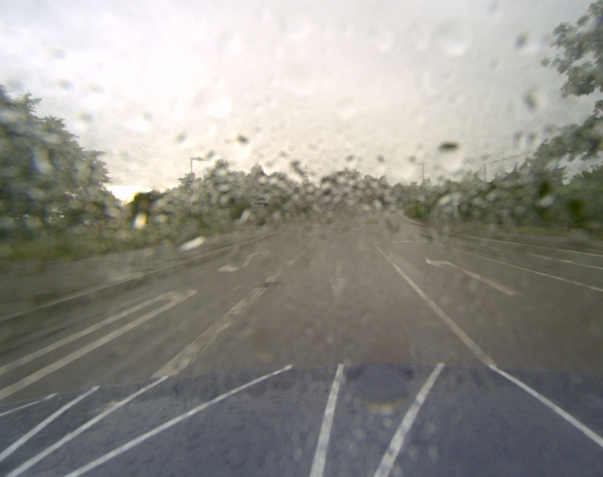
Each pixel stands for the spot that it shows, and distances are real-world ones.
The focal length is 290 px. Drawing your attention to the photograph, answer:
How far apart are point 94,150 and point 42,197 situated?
11.0 metres

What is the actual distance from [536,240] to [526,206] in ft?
46.1

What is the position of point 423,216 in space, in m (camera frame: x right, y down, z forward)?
(17.38, -3.17, 39.42)

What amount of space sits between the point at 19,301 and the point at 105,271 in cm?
266

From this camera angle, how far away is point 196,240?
1724 cm

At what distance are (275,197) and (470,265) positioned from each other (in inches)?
1683

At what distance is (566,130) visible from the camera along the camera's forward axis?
492 inches

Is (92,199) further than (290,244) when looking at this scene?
Yes

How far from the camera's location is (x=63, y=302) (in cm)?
594

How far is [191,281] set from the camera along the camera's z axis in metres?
8.00

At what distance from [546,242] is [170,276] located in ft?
49.9

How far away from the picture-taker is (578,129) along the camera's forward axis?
13.7 meters

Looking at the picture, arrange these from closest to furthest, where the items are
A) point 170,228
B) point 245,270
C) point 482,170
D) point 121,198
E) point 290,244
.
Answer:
point 245,270, point 290,244, point 170,228, point 482,170, point 121,198

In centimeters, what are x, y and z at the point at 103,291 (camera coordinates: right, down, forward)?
(-388, 103, 663)

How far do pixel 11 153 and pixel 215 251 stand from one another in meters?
13.4

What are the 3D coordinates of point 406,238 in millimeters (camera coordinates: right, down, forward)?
(6467, 5, 17120)

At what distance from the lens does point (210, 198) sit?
169 ft

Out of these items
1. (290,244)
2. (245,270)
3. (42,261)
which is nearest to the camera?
(245,270)

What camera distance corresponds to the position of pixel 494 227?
2226 cm

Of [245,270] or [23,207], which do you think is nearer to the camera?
[245,270]

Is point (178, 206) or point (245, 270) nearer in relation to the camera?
point (245, 270)

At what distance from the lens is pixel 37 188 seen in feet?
54.4

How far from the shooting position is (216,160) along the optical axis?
54.5m
